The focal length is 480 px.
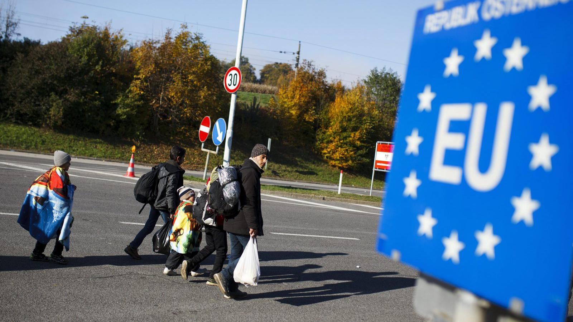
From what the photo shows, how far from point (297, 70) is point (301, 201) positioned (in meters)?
32.0

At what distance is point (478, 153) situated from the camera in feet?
4.73

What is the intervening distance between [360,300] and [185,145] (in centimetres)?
3049

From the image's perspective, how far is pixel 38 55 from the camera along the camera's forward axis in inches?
1224

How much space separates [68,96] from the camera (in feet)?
100

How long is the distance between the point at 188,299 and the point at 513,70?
5.02 m

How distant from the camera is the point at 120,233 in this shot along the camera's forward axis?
8.59 metres

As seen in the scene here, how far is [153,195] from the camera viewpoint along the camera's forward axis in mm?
7152

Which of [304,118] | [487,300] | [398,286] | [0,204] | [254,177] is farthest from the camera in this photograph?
[304,118]

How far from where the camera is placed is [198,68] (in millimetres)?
35062

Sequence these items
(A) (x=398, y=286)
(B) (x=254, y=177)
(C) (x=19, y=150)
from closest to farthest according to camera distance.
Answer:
(B) (x=254, y=177)
(A) (x=398, y=286)
(C) (x=19, y=150)

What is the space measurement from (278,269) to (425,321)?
263 centimetres

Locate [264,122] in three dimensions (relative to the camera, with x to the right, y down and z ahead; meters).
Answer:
(-2.03, -3.46, 43.50)

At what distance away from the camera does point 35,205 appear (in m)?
6.34

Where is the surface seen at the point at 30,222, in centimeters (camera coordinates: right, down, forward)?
(-337, 81, 631)

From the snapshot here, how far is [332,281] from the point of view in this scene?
23.7ft

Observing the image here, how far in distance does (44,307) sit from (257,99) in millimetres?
51056

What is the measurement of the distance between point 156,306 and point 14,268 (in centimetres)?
212

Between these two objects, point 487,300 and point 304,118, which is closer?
point 487,300

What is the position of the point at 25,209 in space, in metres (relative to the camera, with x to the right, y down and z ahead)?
(-3.46, 0.65, 6.38)

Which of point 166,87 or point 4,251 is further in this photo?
point 166,87

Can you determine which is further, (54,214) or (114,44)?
(114,44)

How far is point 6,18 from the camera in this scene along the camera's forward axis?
34.2 m
